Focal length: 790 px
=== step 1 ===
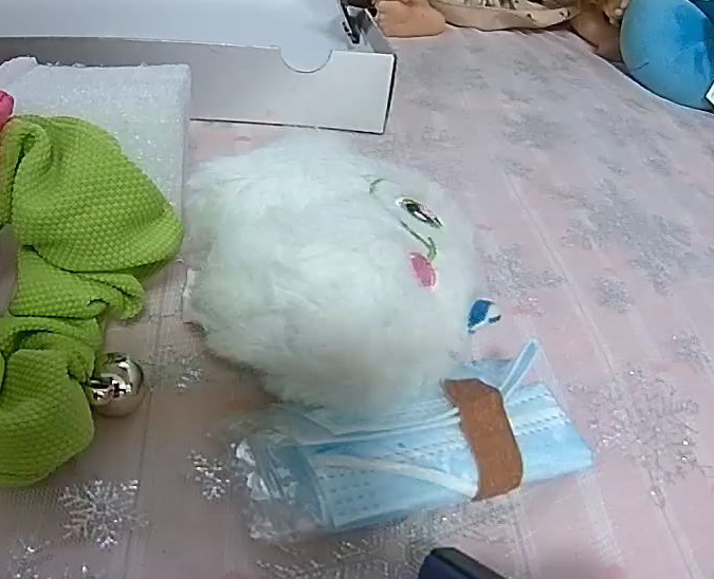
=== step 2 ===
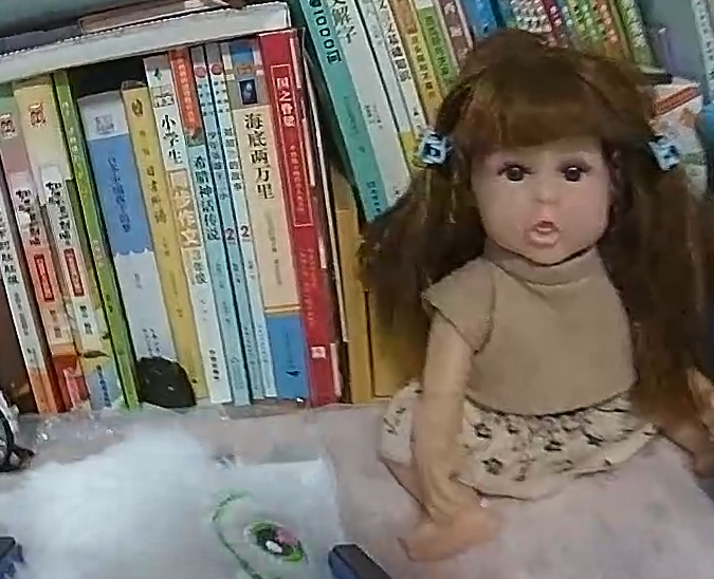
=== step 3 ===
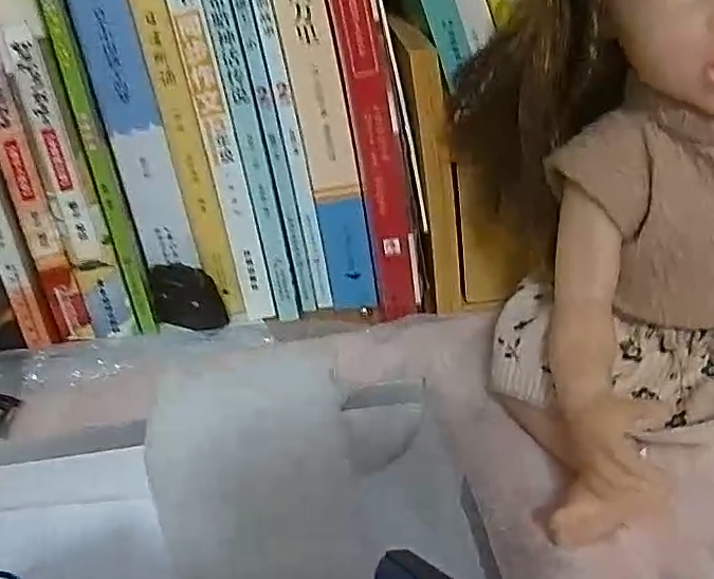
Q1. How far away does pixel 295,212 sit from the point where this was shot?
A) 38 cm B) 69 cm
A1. A)

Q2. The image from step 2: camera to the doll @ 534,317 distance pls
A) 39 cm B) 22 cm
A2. A)

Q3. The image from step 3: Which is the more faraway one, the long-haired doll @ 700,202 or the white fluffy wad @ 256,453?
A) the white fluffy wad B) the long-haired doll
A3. B)

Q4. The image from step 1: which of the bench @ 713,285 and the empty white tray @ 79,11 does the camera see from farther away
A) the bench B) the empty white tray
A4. B)

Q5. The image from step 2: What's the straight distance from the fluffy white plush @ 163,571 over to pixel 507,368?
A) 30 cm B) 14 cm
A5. A)

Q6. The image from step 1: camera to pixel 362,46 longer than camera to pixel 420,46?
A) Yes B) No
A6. B)

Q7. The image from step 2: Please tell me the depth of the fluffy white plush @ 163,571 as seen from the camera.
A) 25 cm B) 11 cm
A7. B)

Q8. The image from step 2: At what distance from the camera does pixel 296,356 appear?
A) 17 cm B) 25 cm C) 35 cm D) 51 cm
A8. D)

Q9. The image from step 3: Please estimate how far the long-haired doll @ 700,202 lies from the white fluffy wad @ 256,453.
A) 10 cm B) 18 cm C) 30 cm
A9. B)

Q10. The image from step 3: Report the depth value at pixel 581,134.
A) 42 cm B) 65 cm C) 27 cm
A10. C)

